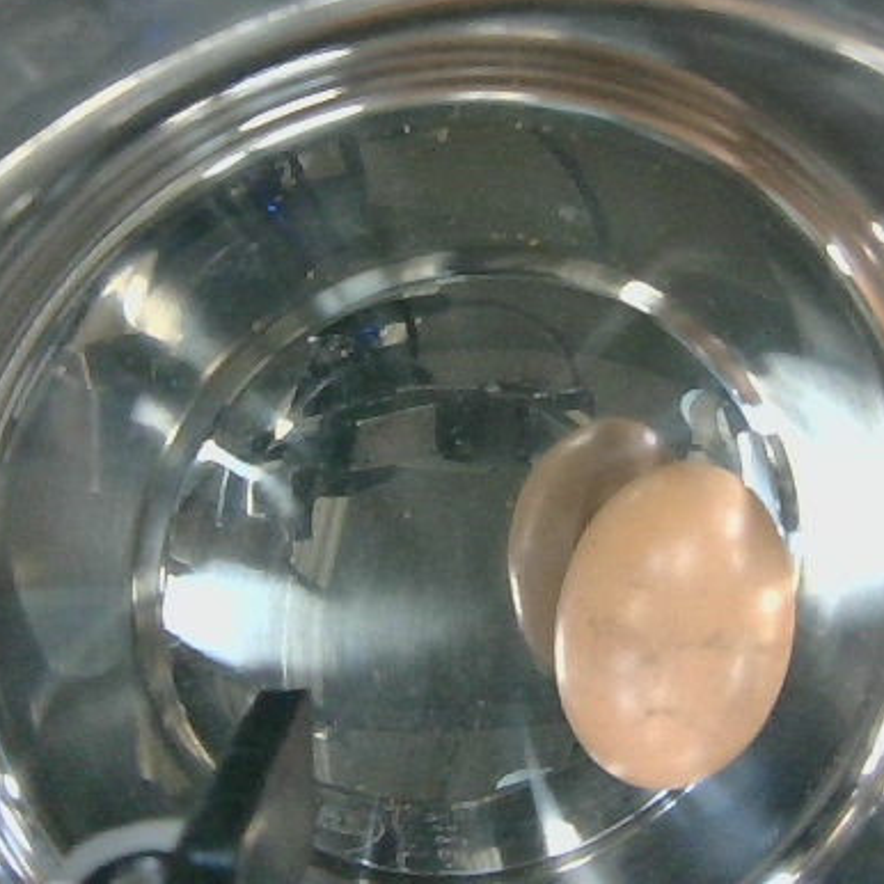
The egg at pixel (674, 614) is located 1.2 inches from the end effector's fingertips.
